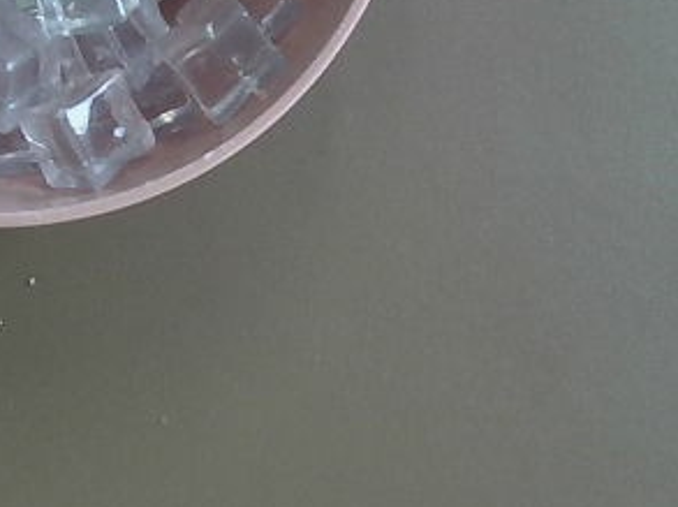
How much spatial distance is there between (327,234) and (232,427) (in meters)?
0.071

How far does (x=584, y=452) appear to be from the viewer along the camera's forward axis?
1.245ft

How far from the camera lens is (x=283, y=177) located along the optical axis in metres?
0.350

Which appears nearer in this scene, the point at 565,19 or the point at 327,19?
the point at 327,19

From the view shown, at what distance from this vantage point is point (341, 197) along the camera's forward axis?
1.164 ft

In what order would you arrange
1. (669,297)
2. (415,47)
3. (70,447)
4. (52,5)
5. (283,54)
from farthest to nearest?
1. (669,297)
2. (415,47)
3. (70,447)
4. (283,54)
5. (52,5)

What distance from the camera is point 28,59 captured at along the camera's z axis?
0.253 meters

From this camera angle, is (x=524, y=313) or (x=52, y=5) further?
(x=524, y=313)

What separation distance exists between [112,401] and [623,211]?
184mm

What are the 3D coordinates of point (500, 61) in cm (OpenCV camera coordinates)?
(5.3, -6.4, 36.6)

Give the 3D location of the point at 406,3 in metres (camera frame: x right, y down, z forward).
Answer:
(0.021, -0.082, 0.357)

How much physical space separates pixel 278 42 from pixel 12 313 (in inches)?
5.01

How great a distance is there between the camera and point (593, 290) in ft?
1.239

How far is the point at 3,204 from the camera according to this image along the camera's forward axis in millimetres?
250

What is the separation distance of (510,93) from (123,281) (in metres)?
0.142

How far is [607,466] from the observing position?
15.03 inches

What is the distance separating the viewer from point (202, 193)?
34.4 cm

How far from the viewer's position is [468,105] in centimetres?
36.4

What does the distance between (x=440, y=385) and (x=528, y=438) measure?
0.036 m

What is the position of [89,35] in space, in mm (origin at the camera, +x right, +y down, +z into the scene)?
(-61, -53, 257)

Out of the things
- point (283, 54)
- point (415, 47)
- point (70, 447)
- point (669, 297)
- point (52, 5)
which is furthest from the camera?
point (669, 297)

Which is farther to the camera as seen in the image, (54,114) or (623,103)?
(623,103)

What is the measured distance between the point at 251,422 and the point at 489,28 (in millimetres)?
152
